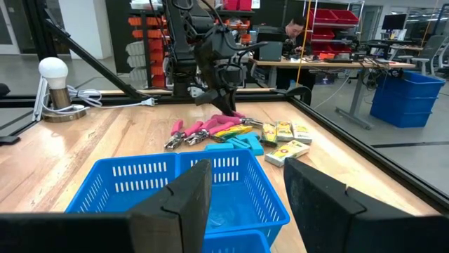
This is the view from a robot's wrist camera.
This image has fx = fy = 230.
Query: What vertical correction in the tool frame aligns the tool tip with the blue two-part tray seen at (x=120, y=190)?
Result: down 15.2 cm
